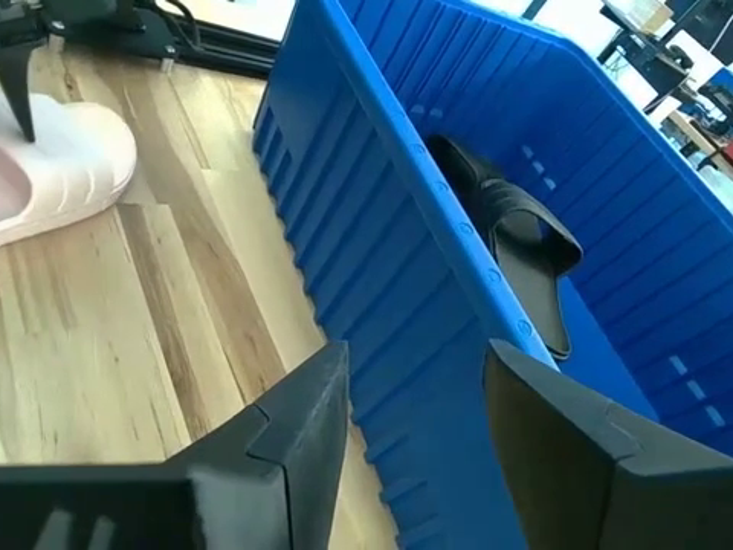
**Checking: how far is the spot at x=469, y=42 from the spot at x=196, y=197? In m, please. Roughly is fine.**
Around 0.38 m, point to point.

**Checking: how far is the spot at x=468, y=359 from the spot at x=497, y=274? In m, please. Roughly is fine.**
Around 0.05 m, point to point.

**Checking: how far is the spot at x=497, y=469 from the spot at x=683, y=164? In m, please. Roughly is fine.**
Around 0.50 m, point to point.

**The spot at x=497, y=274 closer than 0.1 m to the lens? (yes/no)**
no

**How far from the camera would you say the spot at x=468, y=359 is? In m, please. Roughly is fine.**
Its depth is about 0.28 m.

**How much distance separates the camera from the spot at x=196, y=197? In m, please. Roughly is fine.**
Around 0.47 m.

